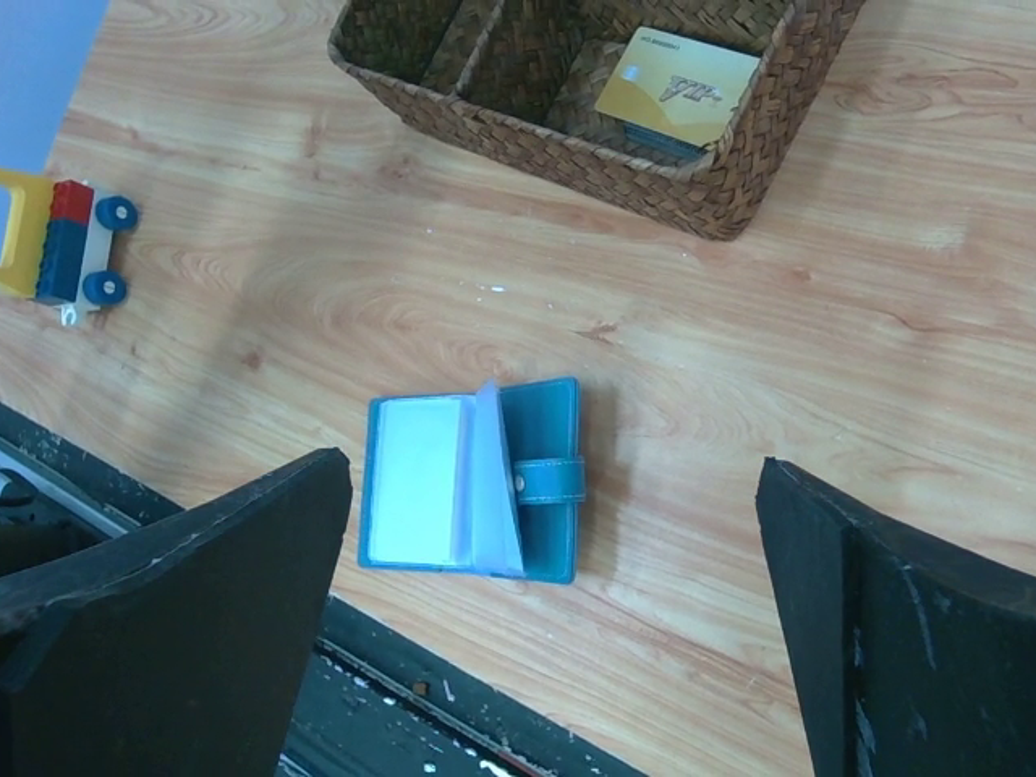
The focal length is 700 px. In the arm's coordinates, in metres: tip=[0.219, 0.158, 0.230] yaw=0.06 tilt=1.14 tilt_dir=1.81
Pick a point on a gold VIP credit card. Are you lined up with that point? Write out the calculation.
Gold VIP credit card: pixel (677, 81)
Spot straight below the gripper: (730, 511)
Gap right in the image ≈ -0.011 m
Gap up in the image ≈ 0.225 m
Image right, in the arm's axes = (cos(yaw), sin(yaw)) = (cos(0.06), sin(0.06)) = (0.998, 0.060)
Image up, in the arm's axes = (-sin(yaw), cos(yaw)) = (-0.060, 0.998)
Move = gap right × image right + gap up × image up = -0.011 × (0.998, 0.060) + 0.225 × (-0.060, 0.998) = (-0.024, 0.224) m
New position = tip + move = (0.219, 0.158) + (-0.024, 0.224) = (0.195, 0.382) m
Length of the move = √((-0.024)² + 0.224²) = 0.225 m
Lined up (within 0.02 m)? 0.225 ≥ 0.02, so no
